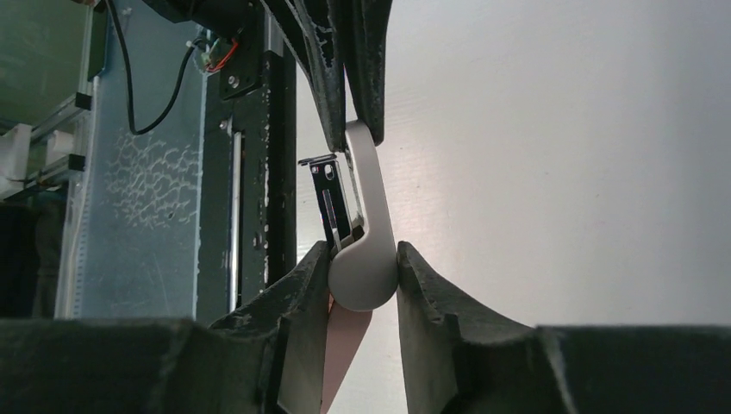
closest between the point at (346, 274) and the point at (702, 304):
point at (346, 274)
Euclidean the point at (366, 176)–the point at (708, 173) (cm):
20.0
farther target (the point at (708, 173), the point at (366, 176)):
point at (708, 173)
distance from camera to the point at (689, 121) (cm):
20.7
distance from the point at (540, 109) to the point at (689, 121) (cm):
8.0
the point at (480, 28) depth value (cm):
28.4
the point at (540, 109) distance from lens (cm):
25.2
